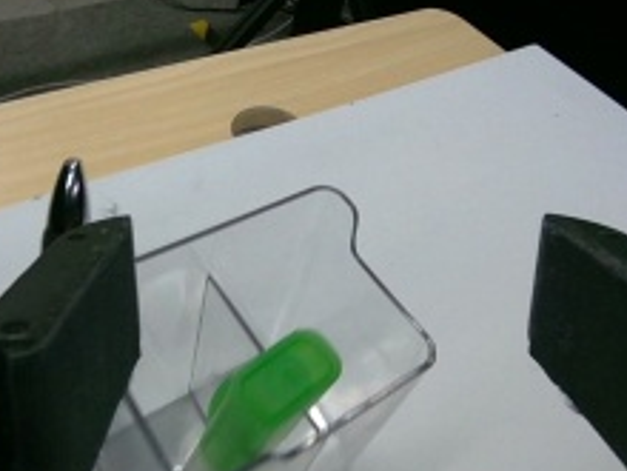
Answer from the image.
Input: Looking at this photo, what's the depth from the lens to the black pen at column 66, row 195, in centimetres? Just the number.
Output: 12.3
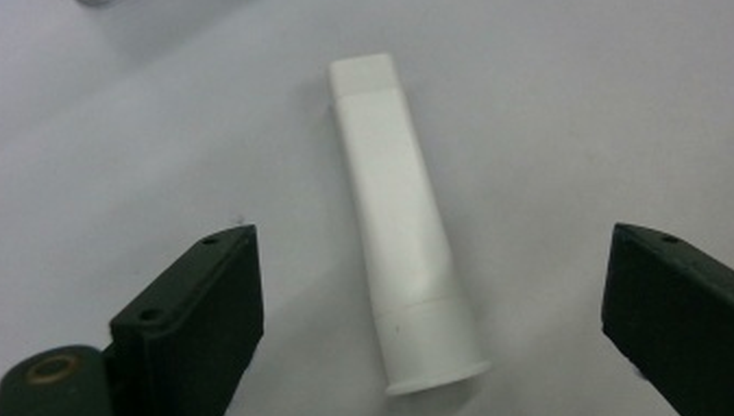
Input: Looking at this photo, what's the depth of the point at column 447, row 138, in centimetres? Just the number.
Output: 14.8
